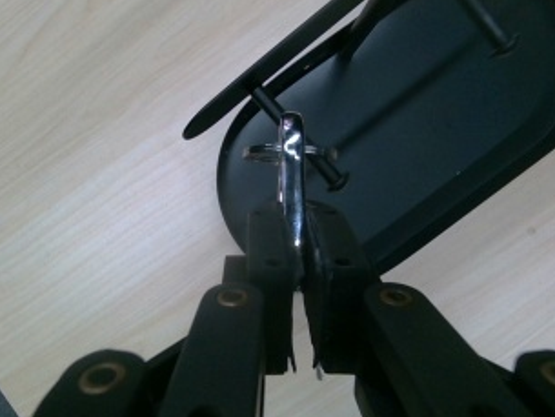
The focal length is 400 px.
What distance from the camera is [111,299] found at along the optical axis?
0.296m

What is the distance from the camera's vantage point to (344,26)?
0.289 metres

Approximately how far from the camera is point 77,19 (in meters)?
0.291

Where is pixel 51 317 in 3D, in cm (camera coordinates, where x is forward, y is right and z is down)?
(29.4, -17.5, 8.5)

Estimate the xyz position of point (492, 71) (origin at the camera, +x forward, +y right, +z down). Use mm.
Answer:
(303, 160, -102)

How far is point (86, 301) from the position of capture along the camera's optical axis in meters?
0.295

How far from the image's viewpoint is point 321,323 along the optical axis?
0.265 ft

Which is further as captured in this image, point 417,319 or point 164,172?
point 164,172

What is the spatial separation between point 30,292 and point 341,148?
0.866 feet

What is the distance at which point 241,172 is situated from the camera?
0.972ft

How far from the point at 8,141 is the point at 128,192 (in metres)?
0.102

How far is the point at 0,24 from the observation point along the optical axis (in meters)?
0.288

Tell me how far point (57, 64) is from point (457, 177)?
31.6 cm

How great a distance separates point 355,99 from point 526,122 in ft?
0.425

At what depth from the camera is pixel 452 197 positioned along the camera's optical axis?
30.3 cm
